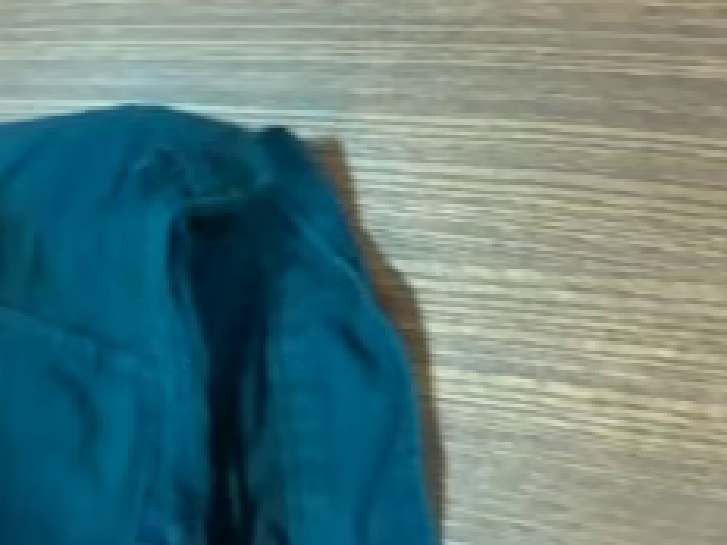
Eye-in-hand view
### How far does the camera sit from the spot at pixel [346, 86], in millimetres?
Approx. 287 millimetres.

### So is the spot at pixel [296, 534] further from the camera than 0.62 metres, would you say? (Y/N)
N.

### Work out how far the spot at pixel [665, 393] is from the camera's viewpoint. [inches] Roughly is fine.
Approx. 10 inches.

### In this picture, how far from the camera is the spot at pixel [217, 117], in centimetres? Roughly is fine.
Approx. 30 centimetres.

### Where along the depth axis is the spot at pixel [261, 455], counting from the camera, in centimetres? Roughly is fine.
Approx. 28 centimetres.

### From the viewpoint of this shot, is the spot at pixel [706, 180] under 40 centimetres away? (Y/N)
Y.

